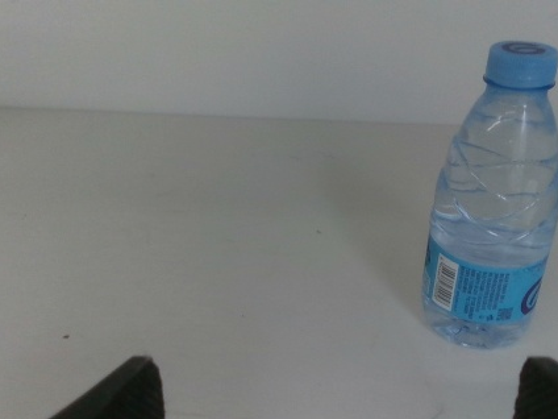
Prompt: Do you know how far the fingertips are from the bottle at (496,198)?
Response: approximately 202 millimetres

